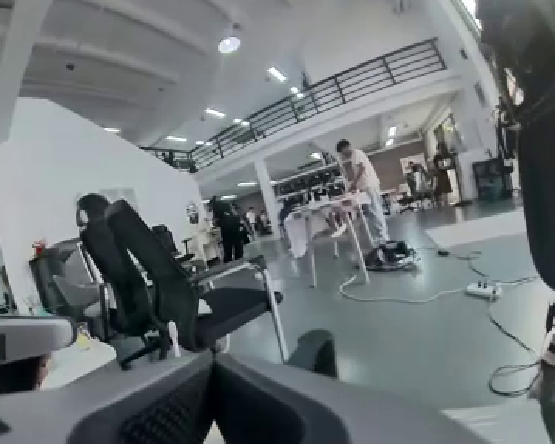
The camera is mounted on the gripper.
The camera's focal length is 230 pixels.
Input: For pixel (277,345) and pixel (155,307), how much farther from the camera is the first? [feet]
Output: 1.2 ft
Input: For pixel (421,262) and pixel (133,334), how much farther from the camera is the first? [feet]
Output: 3.7 ft
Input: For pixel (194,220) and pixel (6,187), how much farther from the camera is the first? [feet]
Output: 11.4 ft
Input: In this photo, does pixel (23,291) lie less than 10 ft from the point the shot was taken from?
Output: yes
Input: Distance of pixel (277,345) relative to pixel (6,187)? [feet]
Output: 10.2 ft
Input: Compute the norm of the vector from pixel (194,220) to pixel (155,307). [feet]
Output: 13.6 ft
